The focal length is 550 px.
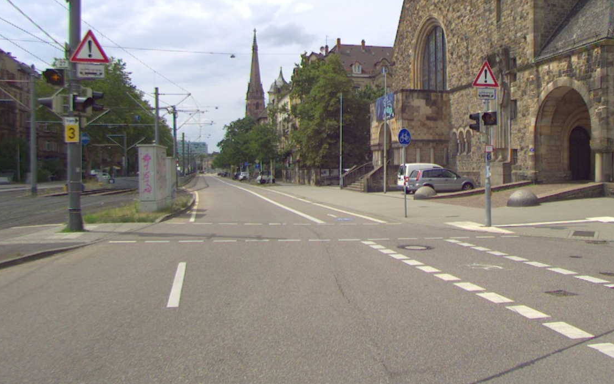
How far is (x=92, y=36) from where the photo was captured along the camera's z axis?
511 inches

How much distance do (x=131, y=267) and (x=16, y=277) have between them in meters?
1.44

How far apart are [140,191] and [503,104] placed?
2127 centimetres

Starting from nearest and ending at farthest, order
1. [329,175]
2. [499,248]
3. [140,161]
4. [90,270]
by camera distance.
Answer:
[90,270], [499,248], [140,161], [329,175]

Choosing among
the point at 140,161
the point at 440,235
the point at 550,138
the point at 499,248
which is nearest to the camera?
the point at 499,248

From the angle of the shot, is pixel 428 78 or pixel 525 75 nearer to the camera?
pixel 525 75

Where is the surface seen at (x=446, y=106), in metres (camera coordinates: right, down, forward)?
(9.85, -5.81, 37.69)

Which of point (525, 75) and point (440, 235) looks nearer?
point (440, 235)

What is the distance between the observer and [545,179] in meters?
27.8

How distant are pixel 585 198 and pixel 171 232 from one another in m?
16.6

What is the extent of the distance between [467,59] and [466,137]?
496cm

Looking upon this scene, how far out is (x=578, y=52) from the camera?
24214mm

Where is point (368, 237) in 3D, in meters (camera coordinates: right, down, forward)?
(1.40, 0.99, 12.32)

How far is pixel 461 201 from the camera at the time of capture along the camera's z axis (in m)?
23.9

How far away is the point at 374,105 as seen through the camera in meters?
43.1

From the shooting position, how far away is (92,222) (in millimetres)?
15355

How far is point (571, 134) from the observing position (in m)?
28.5

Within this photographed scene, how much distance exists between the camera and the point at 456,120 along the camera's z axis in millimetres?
37110

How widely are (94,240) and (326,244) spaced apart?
15.0ft

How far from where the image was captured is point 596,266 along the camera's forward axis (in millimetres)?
8253

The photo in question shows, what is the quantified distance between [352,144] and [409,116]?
47.3 feet

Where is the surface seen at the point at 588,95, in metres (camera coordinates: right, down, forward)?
(12.85, -4.21, 23.59)
